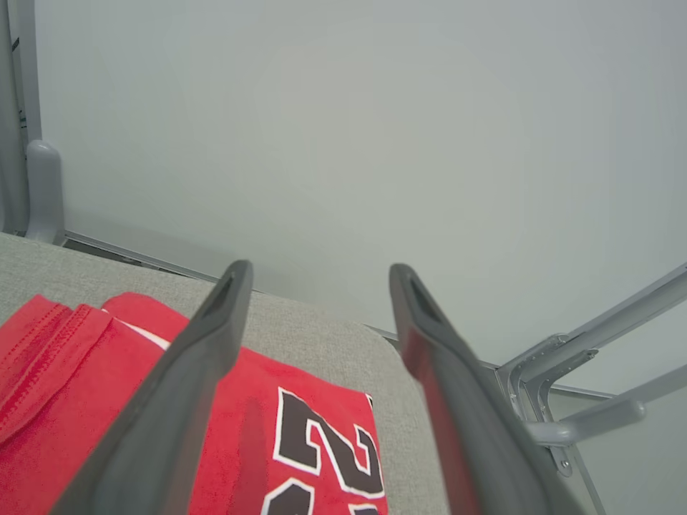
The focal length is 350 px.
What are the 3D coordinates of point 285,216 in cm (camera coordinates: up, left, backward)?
(6.3, 8.9, -52.2)

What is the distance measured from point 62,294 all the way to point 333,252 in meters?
0.41

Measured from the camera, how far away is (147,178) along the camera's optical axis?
45.7 cm

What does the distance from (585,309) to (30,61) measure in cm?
99.6

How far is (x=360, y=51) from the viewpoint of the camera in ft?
1.22

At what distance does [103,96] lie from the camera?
377mm

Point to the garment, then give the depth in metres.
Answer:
(12,400), 0.138 metres

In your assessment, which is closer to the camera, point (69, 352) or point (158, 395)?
point (158, 395)

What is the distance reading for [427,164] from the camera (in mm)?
478

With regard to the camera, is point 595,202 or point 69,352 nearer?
point 69,352

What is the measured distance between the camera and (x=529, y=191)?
520mm

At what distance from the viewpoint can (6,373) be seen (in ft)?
0.47

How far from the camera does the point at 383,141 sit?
0.45 meters

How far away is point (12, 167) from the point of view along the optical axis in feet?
1.37

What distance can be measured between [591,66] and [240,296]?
0.49 meters

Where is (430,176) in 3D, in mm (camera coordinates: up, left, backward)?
(114, -120, -491)

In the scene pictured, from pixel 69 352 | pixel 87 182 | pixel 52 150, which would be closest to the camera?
pixel 69 352

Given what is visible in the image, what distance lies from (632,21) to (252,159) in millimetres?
456
